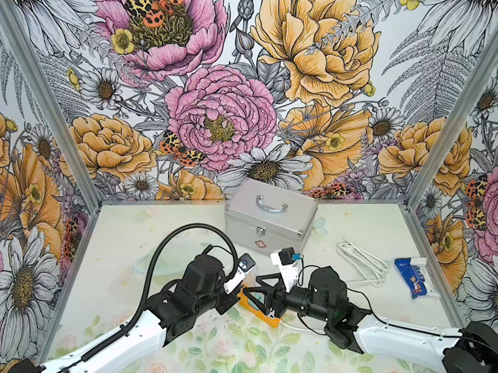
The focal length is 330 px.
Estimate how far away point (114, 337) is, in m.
0.506
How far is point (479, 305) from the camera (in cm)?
93.5
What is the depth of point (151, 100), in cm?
97.1
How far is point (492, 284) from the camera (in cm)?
88.4
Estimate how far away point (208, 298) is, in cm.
66.0
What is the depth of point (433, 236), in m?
1.161
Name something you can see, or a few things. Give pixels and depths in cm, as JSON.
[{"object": "white power strip cable", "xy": [373, 270], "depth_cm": 103.1}, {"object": "blue snack packet", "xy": [413, 276], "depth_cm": 99.7}]
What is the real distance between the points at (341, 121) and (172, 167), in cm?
57.7
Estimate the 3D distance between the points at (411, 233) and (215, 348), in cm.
77.7
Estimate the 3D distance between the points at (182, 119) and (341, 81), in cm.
47.3
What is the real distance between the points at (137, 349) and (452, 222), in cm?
100.7
